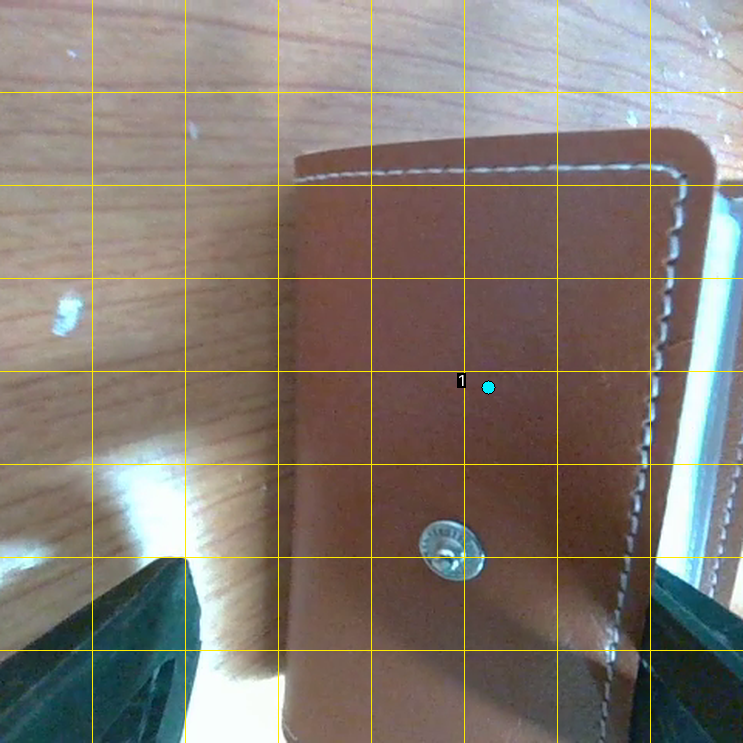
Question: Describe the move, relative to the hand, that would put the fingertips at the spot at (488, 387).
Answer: right by 1.2 cm, up by 3.6 cm and back by 0.0 cm

